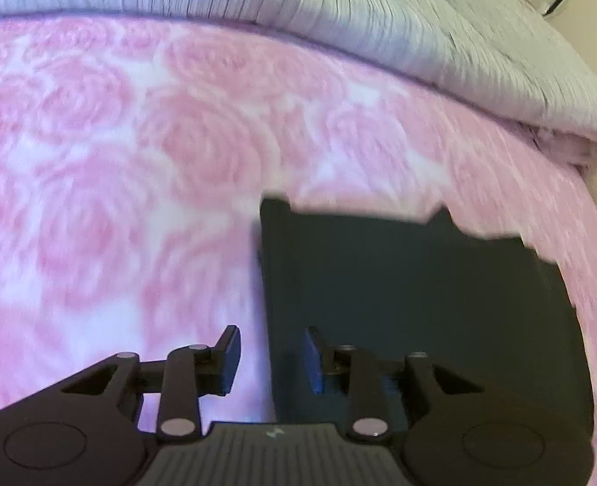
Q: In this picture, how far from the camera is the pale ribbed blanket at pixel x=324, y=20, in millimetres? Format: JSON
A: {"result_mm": 371}
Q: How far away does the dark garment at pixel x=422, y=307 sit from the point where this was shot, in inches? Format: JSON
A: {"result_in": 9.9}
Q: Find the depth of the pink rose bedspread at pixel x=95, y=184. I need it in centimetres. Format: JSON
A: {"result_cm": 21.2}
